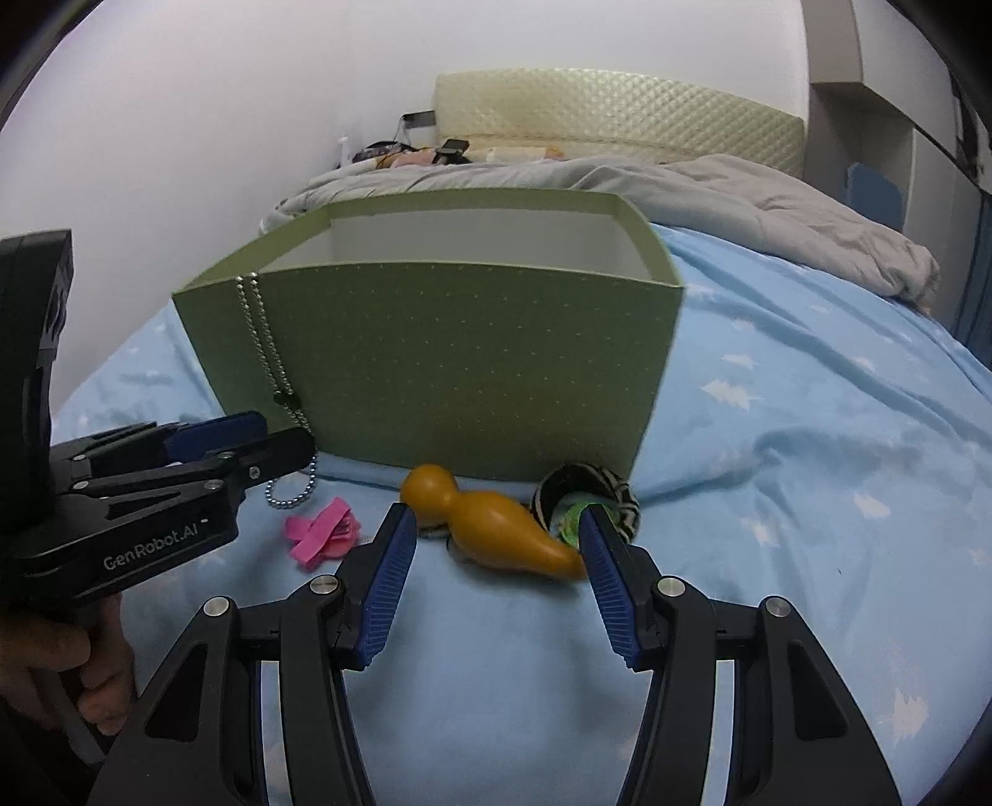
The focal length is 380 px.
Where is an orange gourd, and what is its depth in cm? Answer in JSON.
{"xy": [494, 530], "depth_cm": 13.8}
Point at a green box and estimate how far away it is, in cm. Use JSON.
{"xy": [483, 334], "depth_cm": 13.7}
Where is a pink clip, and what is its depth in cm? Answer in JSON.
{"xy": [322, 538], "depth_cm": 14.8}
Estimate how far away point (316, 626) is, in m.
0.060
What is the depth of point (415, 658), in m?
0.119
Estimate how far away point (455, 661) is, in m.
0.119
